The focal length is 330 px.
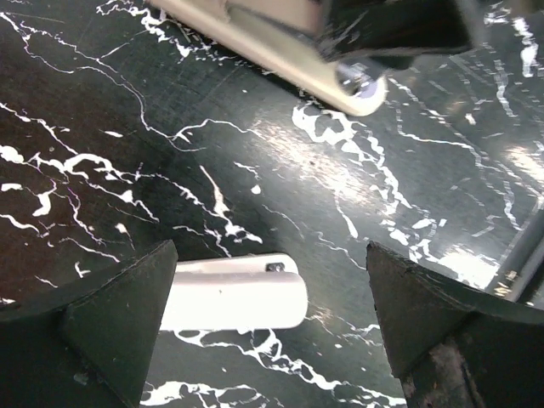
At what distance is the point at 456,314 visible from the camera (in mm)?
76

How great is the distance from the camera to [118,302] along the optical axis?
9.6cm

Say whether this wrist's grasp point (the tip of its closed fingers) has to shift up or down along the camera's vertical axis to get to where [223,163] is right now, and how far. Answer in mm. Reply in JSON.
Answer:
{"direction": "up", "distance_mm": 48}

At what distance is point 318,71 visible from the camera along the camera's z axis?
198 millimetres

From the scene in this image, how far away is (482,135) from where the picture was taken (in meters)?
0.242

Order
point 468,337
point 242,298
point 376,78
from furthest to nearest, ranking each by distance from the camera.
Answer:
point 376,78 > point 242,298 > point 468,337

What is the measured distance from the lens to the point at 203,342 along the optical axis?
0.232 m

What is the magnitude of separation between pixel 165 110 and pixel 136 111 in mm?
17

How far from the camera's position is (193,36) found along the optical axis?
20.3 centimetres

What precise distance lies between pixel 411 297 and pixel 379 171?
147 mm

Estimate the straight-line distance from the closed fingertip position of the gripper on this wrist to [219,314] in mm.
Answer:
54

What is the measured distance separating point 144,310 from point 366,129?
0.181 metres

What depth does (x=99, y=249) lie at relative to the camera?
21.3 cm

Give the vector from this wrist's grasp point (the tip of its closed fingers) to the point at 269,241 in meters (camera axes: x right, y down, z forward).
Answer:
(-0.001, 0.005, 0.080)

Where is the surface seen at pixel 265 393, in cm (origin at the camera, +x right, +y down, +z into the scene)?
(-0.6, 13.9, 24.5)

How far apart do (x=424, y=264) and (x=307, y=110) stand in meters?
0.145

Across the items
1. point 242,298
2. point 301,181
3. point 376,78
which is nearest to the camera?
point 242,298

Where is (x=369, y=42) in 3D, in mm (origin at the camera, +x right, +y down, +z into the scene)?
(43, -74, 149)

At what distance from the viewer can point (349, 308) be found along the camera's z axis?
24.6 centimetres

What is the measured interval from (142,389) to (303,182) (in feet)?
0.503

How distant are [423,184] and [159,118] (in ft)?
0.617

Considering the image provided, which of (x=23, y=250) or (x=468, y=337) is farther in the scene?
(x=23, y=250)

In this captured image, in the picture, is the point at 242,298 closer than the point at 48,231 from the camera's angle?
Yes

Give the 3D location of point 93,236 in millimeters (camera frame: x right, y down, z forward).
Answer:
(-115, 19, 211)

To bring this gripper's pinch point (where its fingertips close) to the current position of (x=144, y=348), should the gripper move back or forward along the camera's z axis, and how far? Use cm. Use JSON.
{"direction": "back", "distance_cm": 3.4}

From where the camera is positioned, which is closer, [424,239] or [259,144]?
[259,144]

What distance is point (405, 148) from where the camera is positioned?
0.770ft
